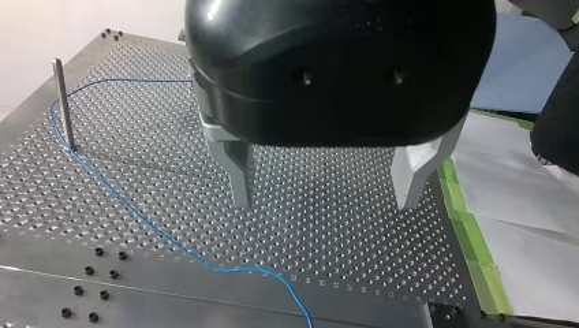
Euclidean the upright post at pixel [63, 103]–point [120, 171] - 0.129 metres
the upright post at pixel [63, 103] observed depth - 0.623 metres
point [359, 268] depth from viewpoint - 0.608 metres
